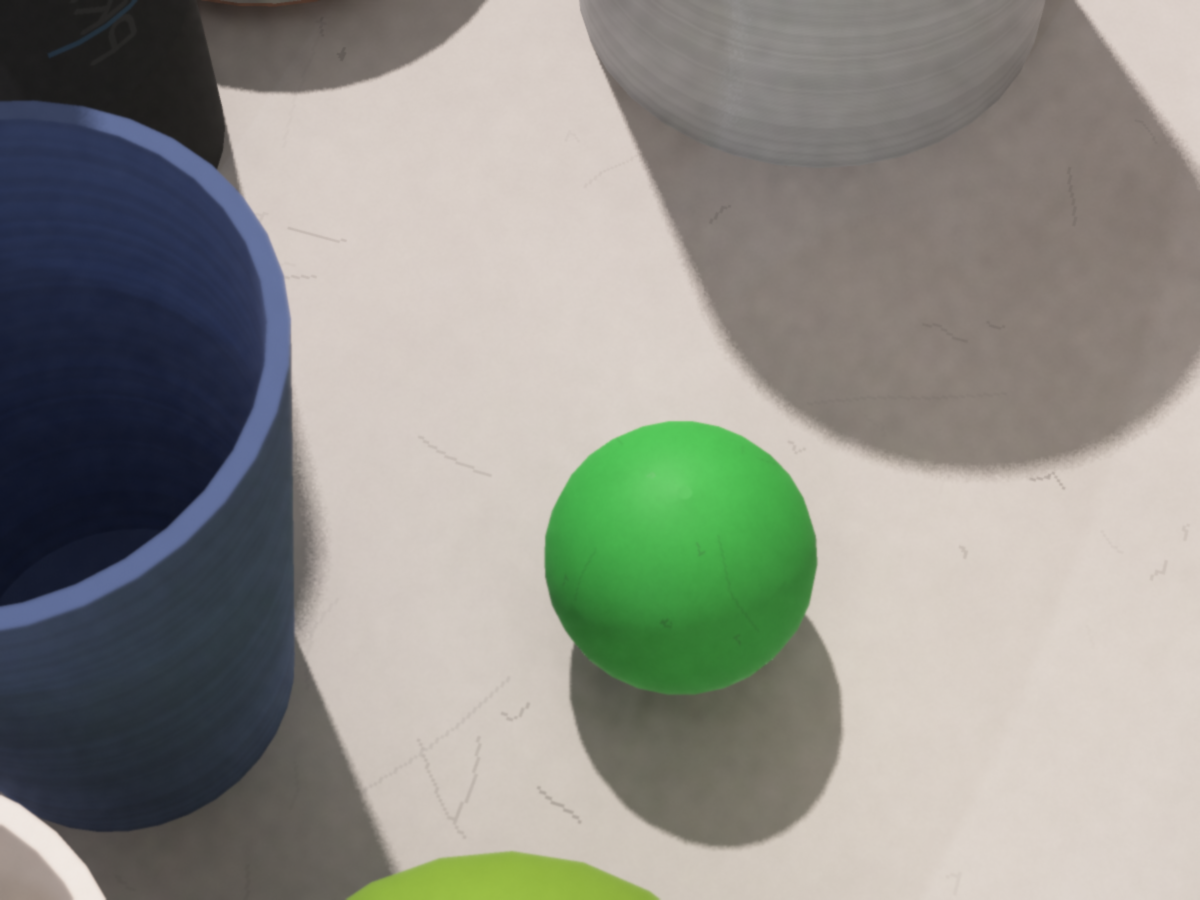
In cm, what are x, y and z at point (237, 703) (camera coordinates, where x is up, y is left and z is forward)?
(-3.7, 5.3, 31.9)

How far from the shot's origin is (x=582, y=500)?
33.1 centimetres

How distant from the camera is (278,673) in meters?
0.33

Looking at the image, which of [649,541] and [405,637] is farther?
[405,637]

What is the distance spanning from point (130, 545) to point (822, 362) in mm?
124

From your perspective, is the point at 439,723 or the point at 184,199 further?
the point at 439,723

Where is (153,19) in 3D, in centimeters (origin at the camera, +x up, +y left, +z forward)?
(7.1, 7.4, 36.0)

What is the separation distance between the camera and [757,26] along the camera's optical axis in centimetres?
37.5

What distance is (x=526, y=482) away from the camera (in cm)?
37.4

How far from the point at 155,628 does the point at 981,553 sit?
0.503 ft

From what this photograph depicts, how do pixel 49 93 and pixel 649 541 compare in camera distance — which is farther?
pixel 49 93

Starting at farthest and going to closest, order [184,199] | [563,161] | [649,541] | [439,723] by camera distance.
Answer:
[563,161], [439,723], [649,541], [184,199]

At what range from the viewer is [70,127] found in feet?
0.94

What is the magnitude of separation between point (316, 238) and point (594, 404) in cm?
6.2

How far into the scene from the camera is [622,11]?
39.7cm

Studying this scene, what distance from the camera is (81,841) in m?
0.34

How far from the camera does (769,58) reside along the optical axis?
38.2 centimetres

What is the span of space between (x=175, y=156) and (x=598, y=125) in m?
0.14

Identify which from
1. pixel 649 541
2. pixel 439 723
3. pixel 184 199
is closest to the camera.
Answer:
pixel 184 199

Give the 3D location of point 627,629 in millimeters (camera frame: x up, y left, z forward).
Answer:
(-27, -4, 326)

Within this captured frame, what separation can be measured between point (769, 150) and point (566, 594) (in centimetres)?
11.1

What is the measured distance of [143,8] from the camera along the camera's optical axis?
0.36m

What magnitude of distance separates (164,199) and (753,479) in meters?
0.10
